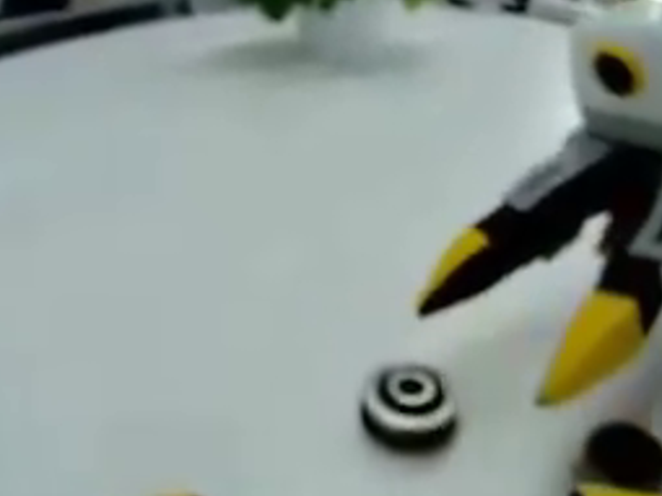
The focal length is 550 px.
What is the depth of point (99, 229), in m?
0.359
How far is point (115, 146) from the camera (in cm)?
49.1
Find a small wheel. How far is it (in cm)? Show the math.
Pixel: (406, 409)
Endpoints: (362, 407), (453, 407)
Size in the image = 453 - 362 = 91 px
Physical size ≈ 3.9 cm
Depth = focal length · physical size / size in the image = 550 · 3.9 / 91 = 23.6 cm
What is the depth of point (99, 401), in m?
0.230
